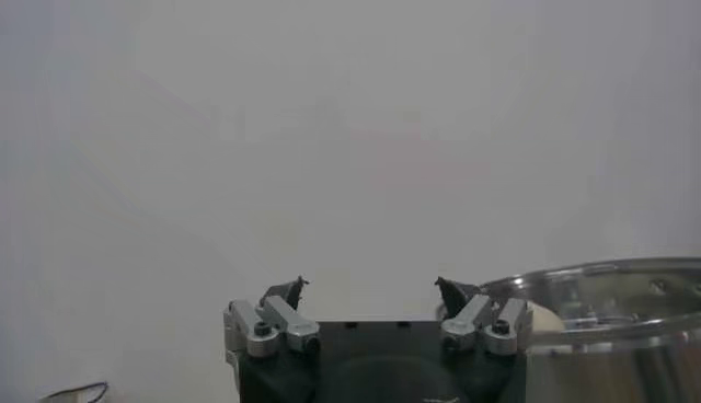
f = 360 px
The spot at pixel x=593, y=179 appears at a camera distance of 71.2 centimeters.
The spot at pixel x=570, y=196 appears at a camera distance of 70.7 centimeters.
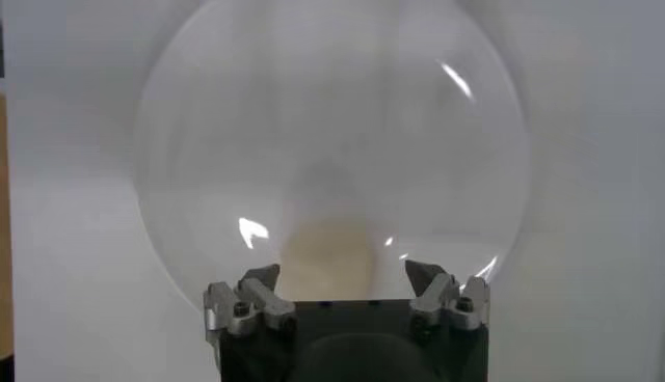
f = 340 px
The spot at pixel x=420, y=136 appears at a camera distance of 29.1 centimeters.
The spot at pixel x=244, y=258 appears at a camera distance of 29.5 centimeters.
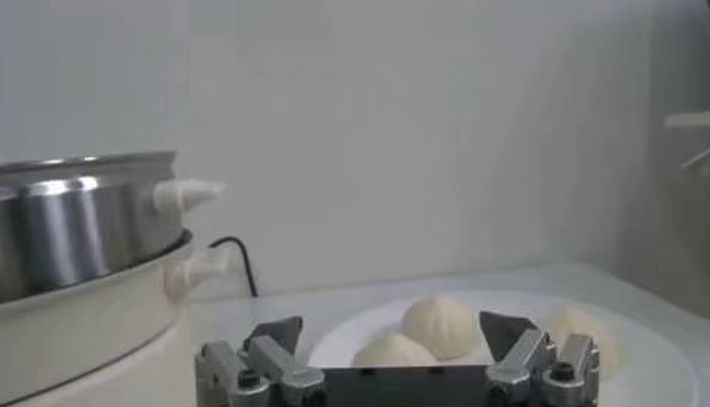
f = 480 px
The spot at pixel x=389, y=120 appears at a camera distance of 69.5 centimeters.
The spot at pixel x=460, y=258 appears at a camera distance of 73.2 centimeters.
